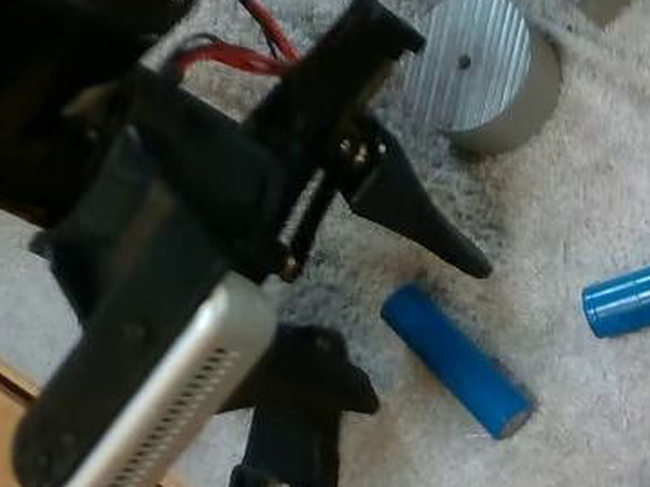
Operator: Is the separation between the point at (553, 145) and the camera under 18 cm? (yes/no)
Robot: no
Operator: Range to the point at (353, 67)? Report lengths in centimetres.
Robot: ~33.1 cm
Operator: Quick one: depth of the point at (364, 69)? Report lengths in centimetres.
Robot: ~33.4 cm
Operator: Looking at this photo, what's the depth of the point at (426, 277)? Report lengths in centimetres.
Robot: ~40.9 cm
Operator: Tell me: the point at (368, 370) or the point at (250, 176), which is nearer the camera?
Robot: the point at (250, 176)
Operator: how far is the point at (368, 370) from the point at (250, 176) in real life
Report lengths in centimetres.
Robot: ~15.5 cm
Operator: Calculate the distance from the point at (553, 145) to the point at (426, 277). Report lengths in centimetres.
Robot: ~6.6 cm
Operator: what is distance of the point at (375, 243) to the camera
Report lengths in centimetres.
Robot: ~42.3 cm
